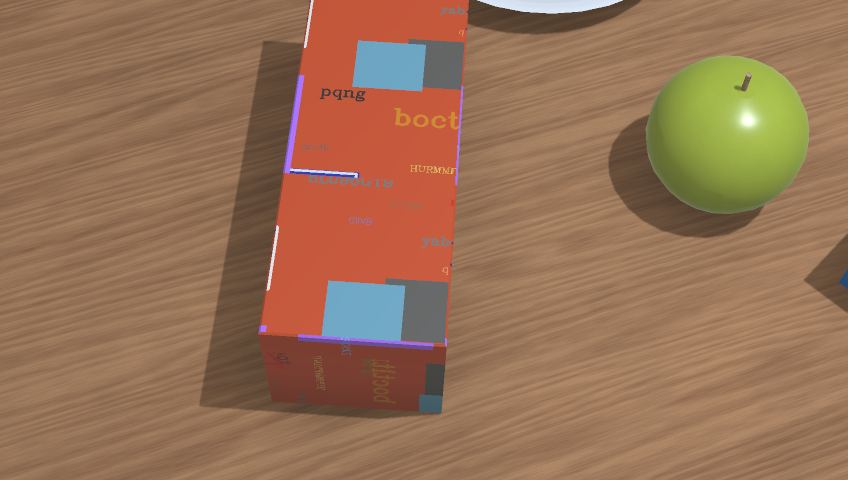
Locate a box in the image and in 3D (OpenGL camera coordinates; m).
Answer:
[368, 208], at (-0.023, 0.013, -0.515)

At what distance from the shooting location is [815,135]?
0.621 meters

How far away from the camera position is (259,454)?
0.527m

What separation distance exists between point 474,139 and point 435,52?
6.9cm

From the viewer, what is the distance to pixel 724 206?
0.563 m

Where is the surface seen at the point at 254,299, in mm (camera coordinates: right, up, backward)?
(-77, -27, -566)

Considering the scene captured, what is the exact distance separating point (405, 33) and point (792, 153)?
182 millimetres

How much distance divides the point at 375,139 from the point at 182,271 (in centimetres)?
11.5

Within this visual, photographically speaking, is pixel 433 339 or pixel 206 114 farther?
pixel 206 114

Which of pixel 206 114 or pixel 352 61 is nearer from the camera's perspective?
pixel 352 61

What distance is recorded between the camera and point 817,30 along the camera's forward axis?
0.658 metres

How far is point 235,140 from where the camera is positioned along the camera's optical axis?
2.010 ft

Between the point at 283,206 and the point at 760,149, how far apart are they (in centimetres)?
20.9

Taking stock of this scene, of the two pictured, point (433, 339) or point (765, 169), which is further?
point (765, 169)

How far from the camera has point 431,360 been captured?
494 mm

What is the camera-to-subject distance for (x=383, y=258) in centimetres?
50.3

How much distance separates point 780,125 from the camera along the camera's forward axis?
546 mm

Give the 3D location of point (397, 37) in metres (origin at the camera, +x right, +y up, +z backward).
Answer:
(-0.012, 0.092, -0.564)
